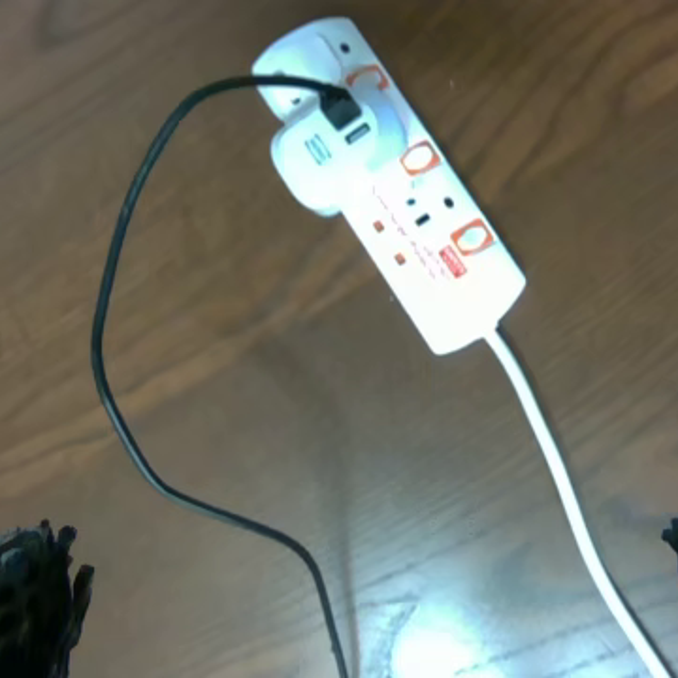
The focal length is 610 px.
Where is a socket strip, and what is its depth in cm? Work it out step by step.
Location: (420, 225)
Edges: (344, 212), (440, 150)
Size in the image = sqrt((440 - 344)^2 + (212 - 150)^2) = 114 px
Real size: about 6.4 cm
Depth = focal length * real size / size in the image = 610 * 6.4 / 114 = 34.2 cm
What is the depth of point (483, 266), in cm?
33.2
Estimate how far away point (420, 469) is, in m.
0.36
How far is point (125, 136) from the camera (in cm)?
39.5
